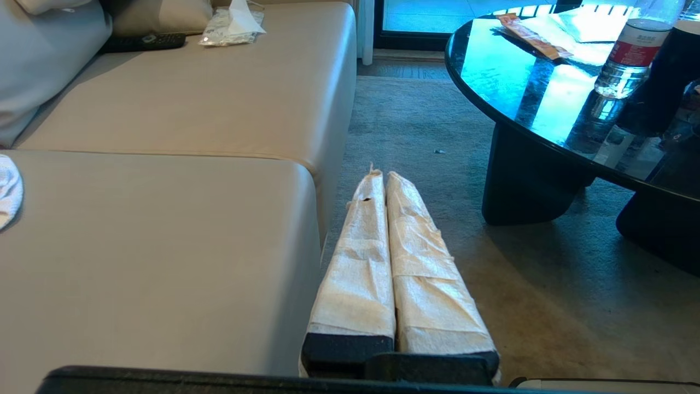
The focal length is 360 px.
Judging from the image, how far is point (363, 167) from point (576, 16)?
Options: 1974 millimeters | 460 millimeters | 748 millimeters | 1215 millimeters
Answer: 748 millimeters
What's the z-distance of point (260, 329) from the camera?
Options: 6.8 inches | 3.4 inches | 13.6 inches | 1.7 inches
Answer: 13.6 inches
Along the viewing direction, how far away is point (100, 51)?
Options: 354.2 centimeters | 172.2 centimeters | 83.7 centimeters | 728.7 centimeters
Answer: 83.7 centimeters
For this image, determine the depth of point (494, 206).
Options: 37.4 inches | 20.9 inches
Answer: 37.4 inches
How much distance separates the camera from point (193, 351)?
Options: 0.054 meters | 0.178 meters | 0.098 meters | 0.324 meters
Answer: 0.324 meters
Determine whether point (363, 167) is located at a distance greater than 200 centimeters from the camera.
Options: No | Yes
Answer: No
